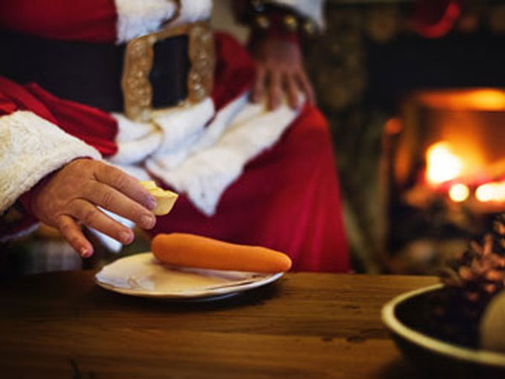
the white plate @ (174, 280) len = 19.4 centimeters.
width of the gold belt buckle @ (145, 64) = 13.8 centimeters.
the orange carrot @ (217, 253) span across = 3.0 centimeters.
